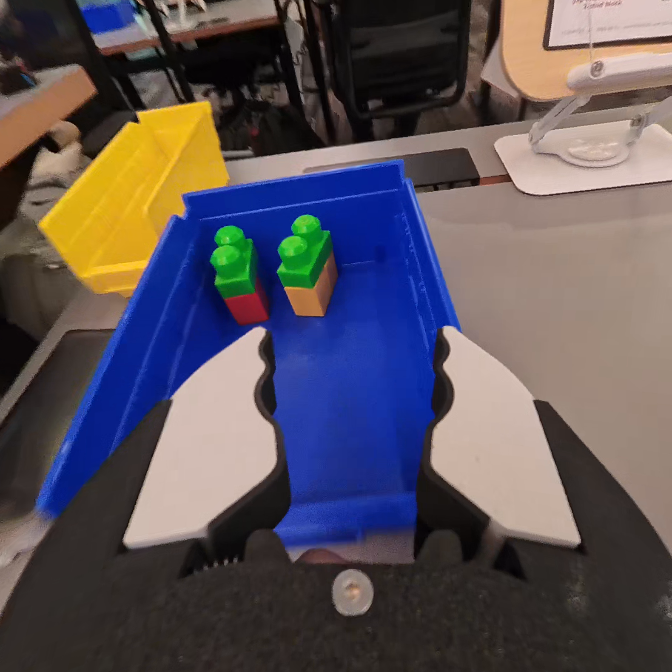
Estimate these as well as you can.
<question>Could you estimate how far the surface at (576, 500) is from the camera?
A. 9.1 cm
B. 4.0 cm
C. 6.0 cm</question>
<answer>C</answer>
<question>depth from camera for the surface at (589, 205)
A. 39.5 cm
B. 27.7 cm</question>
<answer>A</answer>
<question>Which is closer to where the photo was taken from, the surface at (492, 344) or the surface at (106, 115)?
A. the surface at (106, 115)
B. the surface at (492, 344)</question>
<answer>B</answer>
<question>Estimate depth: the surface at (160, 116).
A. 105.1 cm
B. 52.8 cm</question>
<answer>B</answer>
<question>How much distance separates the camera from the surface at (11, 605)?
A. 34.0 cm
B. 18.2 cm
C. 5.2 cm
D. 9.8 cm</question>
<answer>C</answer>
